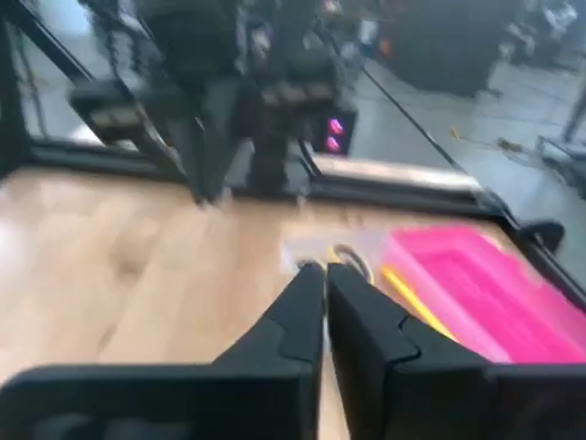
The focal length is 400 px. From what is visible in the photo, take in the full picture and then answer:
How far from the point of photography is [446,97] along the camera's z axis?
5031 mm

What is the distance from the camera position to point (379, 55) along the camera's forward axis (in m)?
4.990

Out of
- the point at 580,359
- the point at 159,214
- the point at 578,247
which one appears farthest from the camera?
the point at 578,247

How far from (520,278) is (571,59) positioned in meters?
5.413

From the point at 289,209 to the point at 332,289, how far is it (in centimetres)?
47.2

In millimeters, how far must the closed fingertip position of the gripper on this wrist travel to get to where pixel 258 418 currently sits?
77

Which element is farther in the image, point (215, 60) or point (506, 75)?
point (506, 75)

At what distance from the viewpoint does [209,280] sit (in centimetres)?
40.8

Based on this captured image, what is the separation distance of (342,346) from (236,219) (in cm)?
44.1

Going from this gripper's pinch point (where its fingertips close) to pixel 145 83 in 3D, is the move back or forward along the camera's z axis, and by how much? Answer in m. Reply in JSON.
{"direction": "forward", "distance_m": 0.157}

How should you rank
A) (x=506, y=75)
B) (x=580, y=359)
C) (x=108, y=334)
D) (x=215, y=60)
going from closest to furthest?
(x=215, y=60) → (x=108, y=334) → (x=580, y=359) → (x=506, y=75)

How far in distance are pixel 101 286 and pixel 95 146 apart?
0.296 metres

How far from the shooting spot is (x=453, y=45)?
190.29 inches

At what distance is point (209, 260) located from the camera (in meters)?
0.436

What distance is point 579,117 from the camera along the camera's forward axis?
373.3 centimetres

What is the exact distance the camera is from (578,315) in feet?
1.301

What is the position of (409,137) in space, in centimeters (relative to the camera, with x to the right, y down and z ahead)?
(112.2, -79.3, 380.0)

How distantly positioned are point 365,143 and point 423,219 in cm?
304.0

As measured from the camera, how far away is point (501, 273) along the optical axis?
0.469 metres

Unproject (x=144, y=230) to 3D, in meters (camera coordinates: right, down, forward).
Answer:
(-0.175, 0.012, 0.467)

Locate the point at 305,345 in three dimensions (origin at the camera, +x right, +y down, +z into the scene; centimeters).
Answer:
(0.2, 2.0, 6.3)

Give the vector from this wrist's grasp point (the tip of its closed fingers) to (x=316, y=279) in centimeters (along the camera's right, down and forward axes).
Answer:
(-0.5, -0.4, -1.7)

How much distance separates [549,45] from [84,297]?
5760mm

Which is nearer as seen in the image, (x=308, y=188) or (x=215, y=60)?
(x=215, y=60)

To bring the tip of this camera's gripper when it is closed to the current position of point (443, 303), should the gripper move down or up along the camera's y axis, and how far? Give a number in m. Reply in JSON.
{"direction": "down", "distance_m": 0.062}

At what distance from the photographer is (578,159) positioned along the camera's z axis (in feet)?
11.415

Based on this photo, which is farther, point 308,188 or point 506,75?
point 506,75
